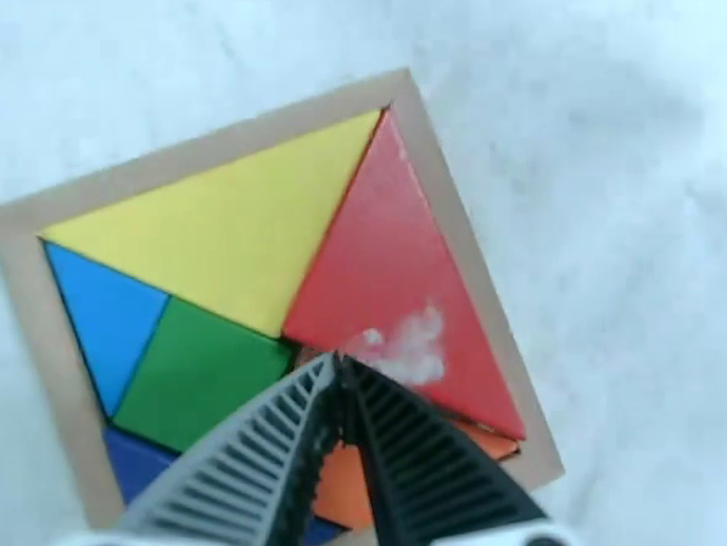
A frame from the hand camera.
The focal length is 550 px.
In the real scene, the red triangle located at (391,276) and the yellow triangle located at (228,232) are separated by 0.047 m, point to point.
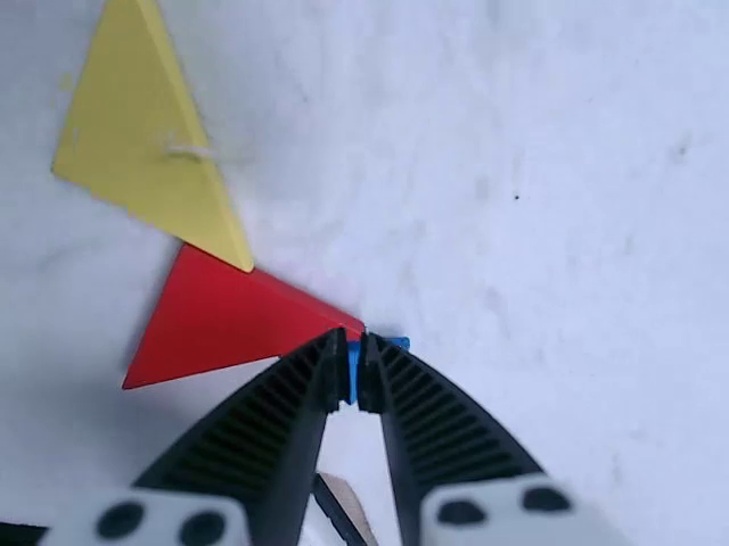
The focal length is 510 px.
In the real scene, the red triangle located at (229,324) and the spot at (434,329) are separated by 0.073 m, point to point.
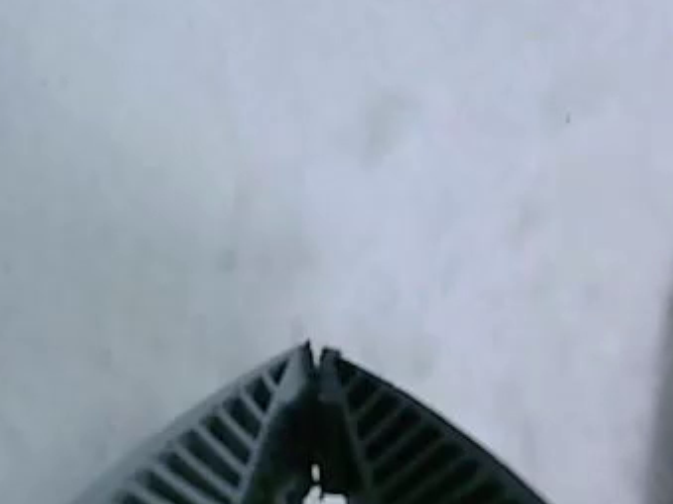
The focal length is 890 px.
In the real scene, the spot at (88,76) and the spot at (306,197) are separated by 0.044 m, point to point.
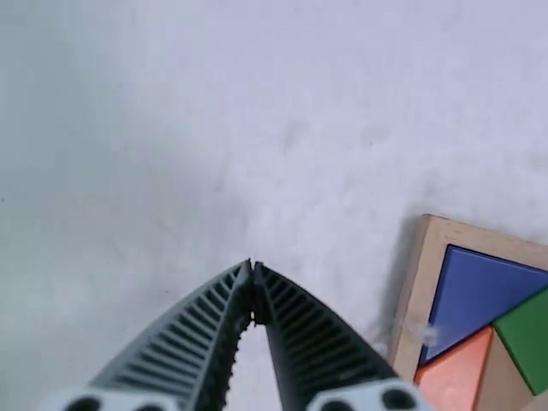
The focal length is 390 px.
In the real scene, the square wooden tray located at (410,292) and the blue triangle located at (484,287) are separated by 0.028 m, point to point.
